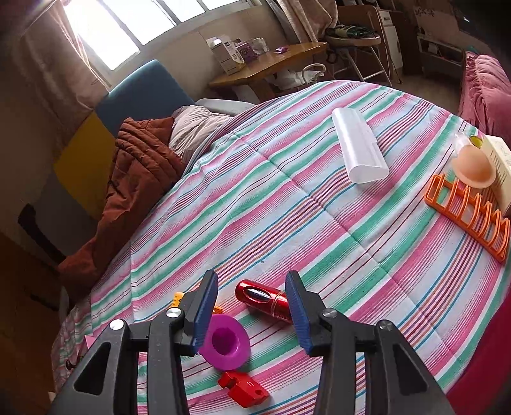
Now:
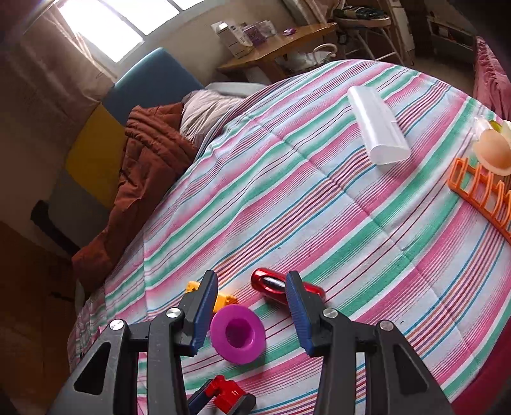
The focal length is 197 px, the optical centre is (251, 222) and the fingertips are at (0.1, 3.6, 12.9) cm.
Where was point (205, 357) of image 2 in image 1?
[191, 366]
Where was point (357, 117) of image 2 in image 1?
[339, 138]
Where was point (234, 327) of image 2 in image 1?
[220, 336]
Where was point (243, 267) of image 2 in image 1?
[228, 279]
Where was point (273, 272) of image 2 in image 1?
[257, 284]
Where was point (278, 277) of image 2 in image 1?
[261, 288]
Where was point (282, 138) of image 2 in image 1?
[267, 157]
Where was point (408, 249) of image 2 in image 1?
[384, 261]
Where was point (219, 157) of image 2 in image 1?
[206, 173]
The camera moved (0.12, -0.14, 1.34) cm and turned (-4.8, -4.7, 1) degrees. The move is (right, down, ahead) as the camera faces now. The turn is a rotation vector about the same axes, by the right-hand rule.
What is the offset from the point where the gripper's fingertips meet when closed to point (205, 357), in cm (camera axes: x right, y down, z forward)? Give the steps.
In image 1: (191, 366)
Lens distortion: too large to triangulate
Depth ≈ 18.3 cm
Right of the camera ≈ -5.2 cm
Down from the camera ≈ 15.5 cm
Offset = (right, down, depth) - fingertips = (-5.2, 15.5, 18.3) - (0.1, 3.6, 12.9) = (-5.3, 11.9, 5.4) cm
Between the fingers? no
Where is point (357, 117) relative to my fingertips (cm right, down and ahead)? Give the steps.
In image 1: (339, 138)
Lens distortion: too large to triangulate
Depth ≈ 20.5 cm
Right of the camera ≈ 14.1 cm
Down from the camera ≈ -14.0 cm
Offset = (right, down, depth) - fingertips = (14.1, -14.0, 20.5) - (0.1, 3.6, 12.9) = (14.0, -17.6, 7.6) cm
Between the fingers? no
